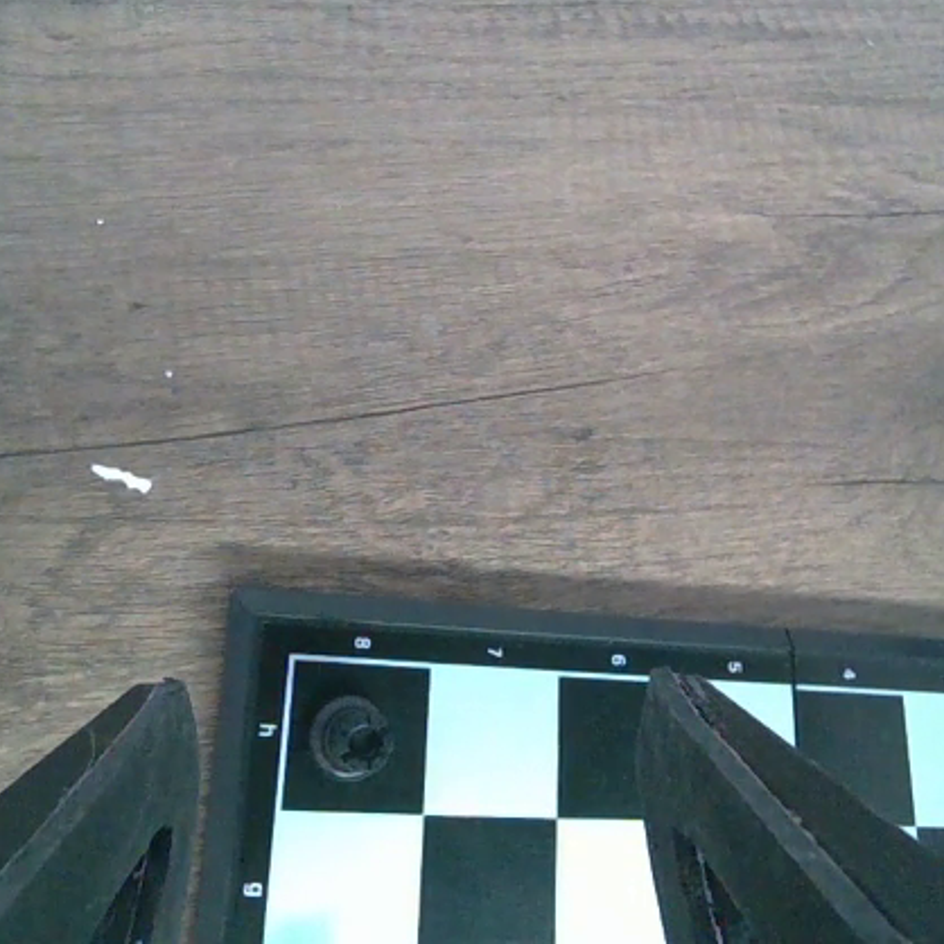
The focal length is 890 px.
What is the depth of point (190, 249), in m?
0.238
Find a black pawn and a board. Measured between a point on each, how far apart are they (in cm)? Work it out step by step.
Black pawn: pixel (348, 730), depth: about 19.5 cm
Board: pixel (493, 832), depth: about 19.8 cm
Offset in the image plane: about 4.0 cm
Depth offset = 19.8 - 19.5 = 0.3 cm
Distance = sqrt(offset in the image plane^2 + depth offset^2) = sqrt(4.0^2 + 0.3^2) = 4.0 cm
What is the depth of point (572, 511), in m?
0.241
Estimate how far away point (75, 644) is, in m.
0.205
